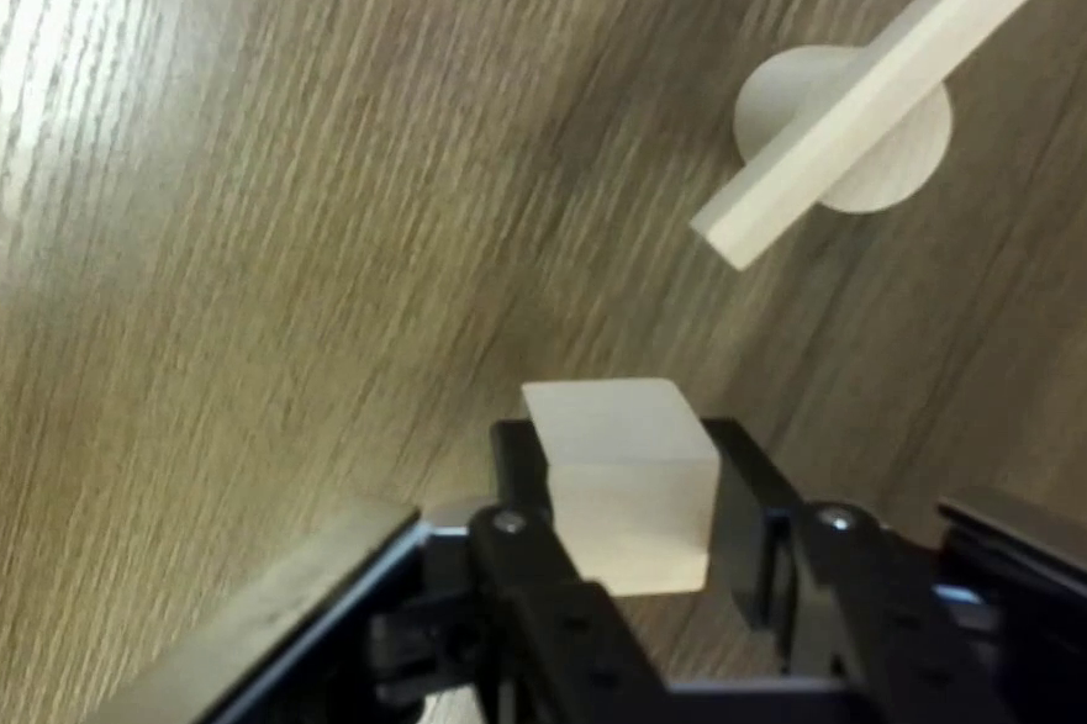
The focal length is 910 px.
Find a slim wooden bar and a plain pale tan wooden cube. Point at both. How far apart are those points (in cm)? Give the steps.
Slim wooden bar: pixel (879, 89), depth ~ 14.4 cm
Plain pale tan wooden cube: pixel (627, 487), depth ~ 15.3 cm
Difference in the image plane ~ 7.5 cm
Depth difference = 15.3 - 14.4 = 0.9 cm
Total distance = sqrt(difference in the image plane**2 + depth difference**2) = sqrt(7.5**2 + 0.9**2) = 7.6 cm
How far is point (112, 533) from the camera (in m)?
0.214
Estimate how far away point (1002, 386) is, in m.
0.215
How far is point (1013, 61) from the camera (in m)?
0.188
